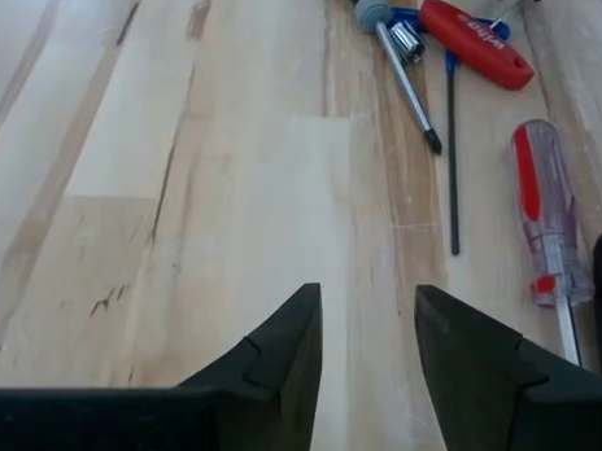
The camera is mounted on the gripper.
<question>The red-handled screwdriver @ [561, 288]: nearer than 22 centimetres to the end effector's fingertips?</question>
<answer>yes</answer>
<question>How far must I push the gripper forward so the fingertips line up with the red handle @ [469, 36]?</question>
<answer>17 centimetres</answer>
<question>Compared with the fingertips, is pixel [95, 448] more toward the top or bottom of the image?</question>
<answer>bottom</answer>
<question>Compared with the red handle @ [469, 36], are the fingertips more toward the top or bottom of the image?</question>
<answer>bottom</answer>
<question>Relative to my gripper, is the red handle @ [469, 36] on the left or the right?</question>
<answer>right</answer>
